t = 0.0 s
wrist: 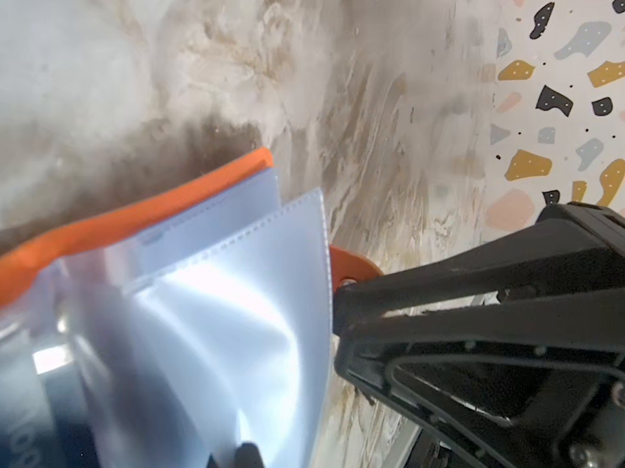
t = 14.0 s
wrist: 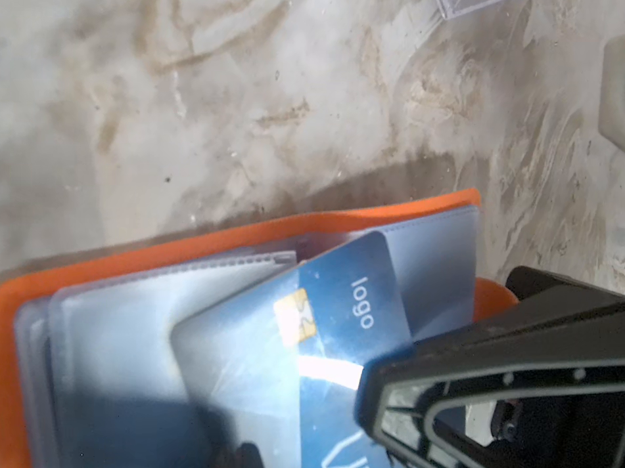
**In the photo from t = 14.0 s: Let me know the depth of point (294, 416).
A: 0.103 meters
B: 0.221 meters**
A

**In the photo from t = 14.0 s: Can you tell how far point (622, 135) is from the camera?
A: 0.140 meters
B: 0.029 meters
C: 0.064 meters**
A

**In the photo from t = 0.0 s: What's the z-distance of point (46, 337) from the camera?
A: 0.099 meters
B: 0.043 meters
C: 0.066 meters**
C

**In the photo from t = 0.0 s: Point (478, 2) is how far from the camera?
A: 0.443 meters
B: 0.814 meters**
A

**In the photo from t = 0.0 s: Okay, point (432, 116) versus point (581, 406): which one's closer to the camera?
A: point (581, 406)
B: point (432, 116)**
A

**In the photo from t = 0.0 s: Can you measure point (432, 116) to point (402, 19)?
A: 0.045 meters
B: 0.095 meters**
B

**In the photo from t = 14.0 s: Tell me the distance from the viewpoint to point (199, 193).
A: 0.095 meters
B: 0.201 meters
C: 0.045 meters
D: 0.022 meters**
A

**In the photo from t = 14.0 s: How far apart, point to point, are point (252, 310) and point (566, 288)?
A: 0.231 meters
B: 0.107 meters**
B

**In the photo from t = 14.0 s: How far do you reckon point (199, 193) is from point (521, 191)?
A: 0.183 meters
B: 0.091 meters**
A

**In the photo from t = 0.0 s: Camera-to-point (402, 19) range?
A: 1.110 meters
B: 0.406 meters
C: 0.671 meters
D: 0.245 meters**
D

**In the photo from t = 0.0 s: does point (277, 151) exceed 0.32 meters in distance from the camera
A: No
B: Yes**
A

